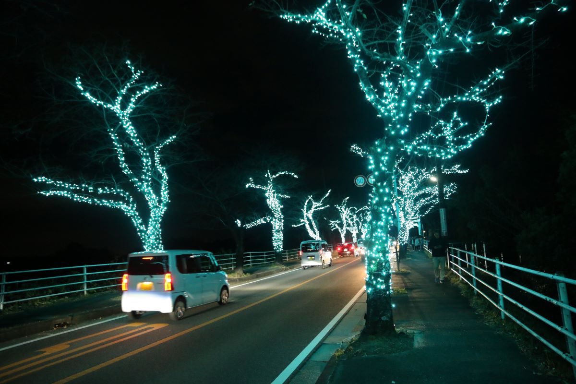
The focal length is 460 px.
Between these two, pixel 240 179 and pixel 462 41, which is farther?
pixel 240 179

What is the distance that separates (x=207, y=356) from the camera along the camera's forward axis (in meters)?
7.93

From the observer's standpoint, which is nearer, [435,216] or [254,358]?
[254,358]

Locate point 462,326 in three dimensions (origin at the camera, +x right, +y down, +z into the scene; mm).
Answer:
(3321, 2560, 8844)

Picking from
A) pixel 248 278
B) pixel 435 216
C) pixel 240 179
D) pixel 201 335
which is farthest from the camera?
pixel 435 216

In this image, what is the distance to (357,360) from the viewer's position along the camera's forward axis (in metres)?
6.85

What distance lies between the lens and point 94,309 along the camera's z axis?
13.4 m

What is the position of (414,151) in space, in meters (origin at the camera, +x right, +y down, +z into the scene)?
(3.17, -1.01, 11.64)

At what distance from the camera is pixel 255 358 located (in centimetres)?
774

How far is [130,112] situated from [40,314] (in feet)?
30.0

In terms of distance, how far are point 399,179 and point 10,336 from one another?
96.1 ft

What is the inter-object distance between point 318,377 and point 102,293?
14.2m

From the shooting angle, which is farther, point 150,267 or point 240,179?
point 240,179

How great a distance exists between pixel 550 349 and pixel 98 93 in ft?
57.4

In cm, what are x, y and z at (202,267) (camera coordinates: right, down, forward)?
(-248, 218, 1344)

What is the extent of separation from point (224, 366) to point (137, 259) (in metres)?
5.81

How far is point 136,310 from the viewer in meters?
11.9

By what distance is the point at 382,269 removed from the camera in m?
8.66

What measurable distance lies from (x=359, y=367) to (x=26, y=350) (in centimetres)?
664

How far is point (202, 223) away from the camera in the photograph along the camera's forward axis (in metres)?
32.8

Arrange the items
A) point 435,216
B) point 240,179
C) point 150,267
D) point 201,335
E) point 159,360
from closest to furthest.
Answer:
point 159,360
point 201,335
point 150,267
point 240,179
point 435,216

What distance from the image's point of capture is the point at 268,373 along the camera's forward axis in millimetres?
6906

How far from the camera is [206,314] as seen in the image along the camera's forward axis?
12922 millimetres
